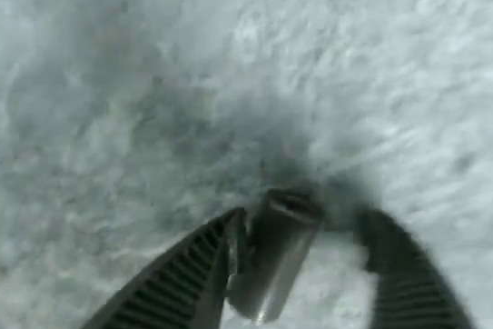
Question: What would a ruler say the dark metal sleeve at (285,226) is, lengthwise?
Answer: ~3.7 centimeters

